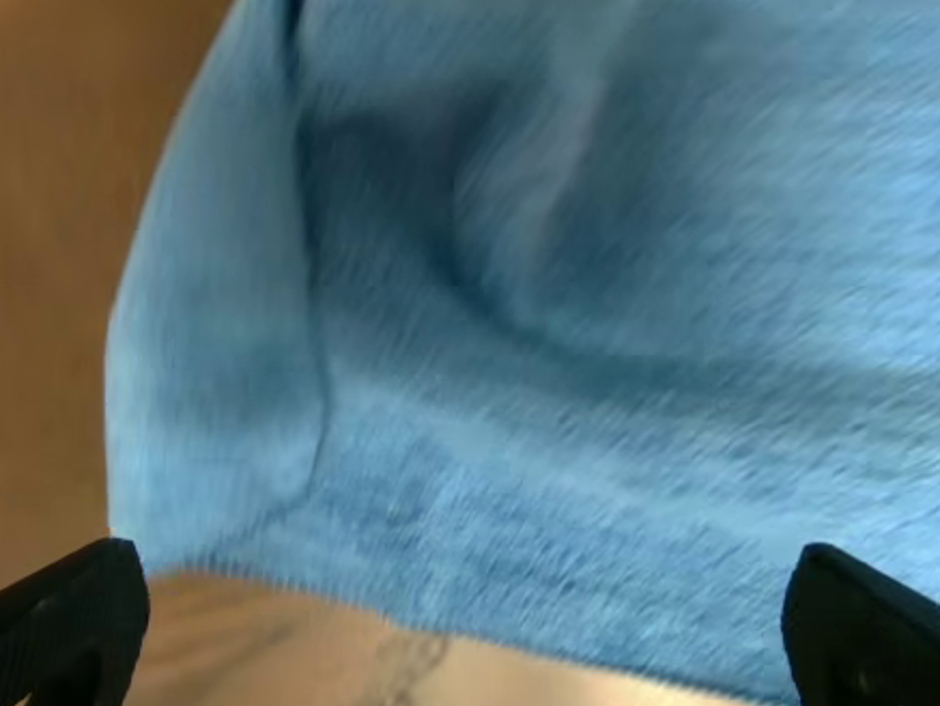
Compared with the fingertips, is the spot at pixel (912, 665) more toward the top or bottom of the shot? bottom
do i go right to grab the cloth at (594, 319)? yes
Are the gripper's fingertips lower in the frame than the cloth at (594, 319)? yes
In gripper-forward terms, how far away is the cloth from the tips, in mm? 86 millimetres
